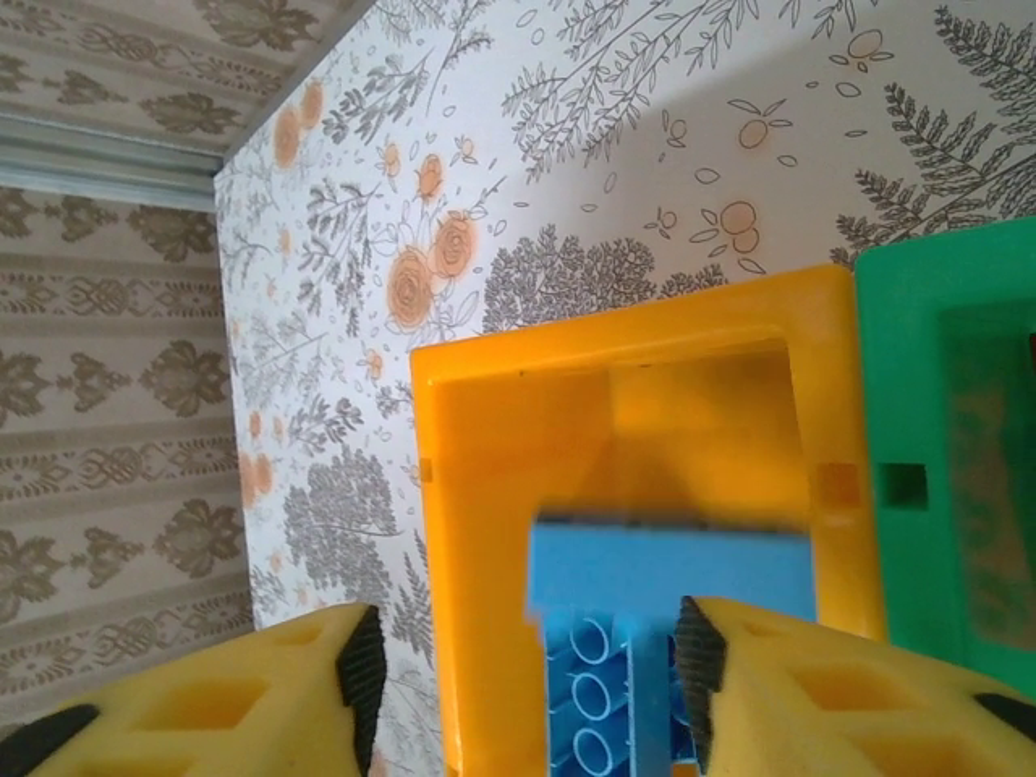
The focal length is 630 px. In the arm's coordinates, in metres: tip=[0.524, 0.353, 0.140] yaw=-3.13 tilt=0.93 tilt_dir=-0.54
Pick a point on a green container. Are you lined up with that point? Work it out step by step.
Green container: pixel (947, 300)
Where the gripper would land, going straight down: (776, 539)
Error right in the image ~ 0.044 m
Error up in the image ~ 0.046 m
Image right, in the arm's axes = (cos(yaw), sin(yaw)) = (cos(-3.13), sin(-3.13)) = (-1.000, -0.012)
Image up, in the arm's axes = (-sin(yaw), cos(yaw)) = (0.012, -1.000)
Move = error right * image right + error up * image up = 0.044 * (-1.000, -0.012) + 0.046 * (0.012, -1.000) = (-0.043, -0.047) m
New position = tip + move = (0.524, 0.353) + (-0.043, -0.047) = (0.481, 0.306) m
Length of the move = sqrt((-0.043)**2 + (-0.047)**2) = 0.064 m
Lined up (within 0.02 m)? 0.064 >= 0.02, so no
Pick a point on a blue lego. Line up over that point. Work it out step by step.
Blue lego: pixel (609, 583)
Where the gripper would land, going straight down: (776, 539)
Error right in the image ~ -0.043 m
Error up in the image ~ -0.018 m
Image right, in the arm's axes = (cos(yaw), sin(yaw)) = (cos(-3.13), sin(-3.13)) = (-1.000, -0.012)
Image up, in the arm's axes = (-sin(yaw), cos(yaw)) = (0.012, -1.000)
Move = error right * image right + error up * image up = -0.043 * (-1.000, -0.012) + (-0.018) * (0.012, -1.000) = (0.043, 0.019) m
New position = tip + move = (0.524, 0.353) + (0.043, 0.019) = (0.567, 0.372) m
Length of the move = sqrt(0.043**2 + 0.019**2) = 0.047 m
Lined up before the move (within 0.02 m)? 0.047 >= 0.02, so no
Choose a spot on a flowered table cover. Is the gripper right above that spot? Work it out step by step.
Flowered table cover: pixel (491, 165)
Where the gripper would land, going straight down: (776, 539)
Error right in the image ~ -0.142 m
Error up in the image ~ 0.130 m
Image right, in the arm's axes = (cos(yaw), sin(yaw)) = (cos(-3.13), sin(-3.13)) = (-1.000, -0.012)
Image up, in the arm's axes = (-sin(yaw), cos(yaw)) = (0.012, -1.000)
Move = error right * image right + error up * image up = -0.142 * (-1.000, -0.012) + 0.130 * (0.012, -1.000) = (0.144, -0.128) m
New position = tip + move = (0.524, 0.353) + (0.144, -0.128) = (0.668, 0.225) m
Length of the move = sqrt(0.144**2 + (-0.128)**2) = 0.193 m
Lined up (within 0.02 m)? 0.193 >= 0.02, so no
